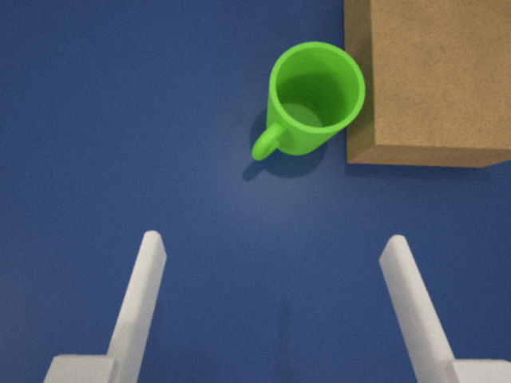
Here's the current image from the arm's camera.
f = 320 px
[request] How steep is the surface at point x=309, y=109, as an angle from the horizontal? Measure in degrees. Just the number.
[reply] 0
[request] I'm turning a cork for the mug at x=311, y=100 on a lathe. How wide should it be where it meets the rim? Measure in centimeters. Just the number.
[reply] 6.3
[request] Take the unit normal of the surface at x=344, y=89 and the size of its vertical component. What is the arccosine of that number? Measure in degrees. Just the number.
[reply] 86
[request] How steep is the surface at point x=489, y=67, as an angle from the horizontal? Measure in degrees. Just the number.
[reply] 0
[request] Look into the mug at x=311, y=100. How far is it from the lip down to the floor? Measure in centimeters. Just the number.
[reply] 8.0
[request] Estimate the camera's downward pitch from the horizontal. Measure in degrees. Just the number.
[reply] 81
